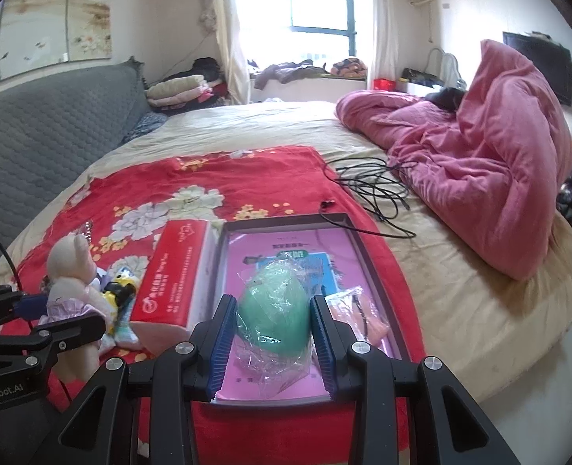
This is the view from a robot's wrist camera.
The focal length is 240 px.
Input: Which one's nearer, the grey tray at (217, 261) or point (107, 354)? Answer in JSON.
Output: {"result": "point (107, 354)"}
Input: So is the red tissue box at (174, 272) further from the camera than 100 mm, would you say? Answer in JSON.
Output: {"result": true}
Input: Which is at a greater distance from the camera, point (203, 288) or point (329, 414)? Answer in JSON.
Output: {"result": "point (203, 288)"}
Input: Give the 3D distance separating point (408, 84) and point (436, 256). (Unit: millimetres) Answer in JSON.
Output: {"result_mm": 3033}
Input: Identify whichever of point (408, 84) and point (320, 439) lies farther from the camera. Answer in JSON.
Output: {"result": "point (408, 84)"}
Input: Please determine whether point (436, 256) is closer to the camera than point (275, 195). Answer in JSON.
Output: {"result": true}
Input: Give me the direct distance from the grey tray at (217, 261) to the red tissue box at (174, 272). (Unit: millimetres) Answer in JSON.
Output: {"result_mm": 103}
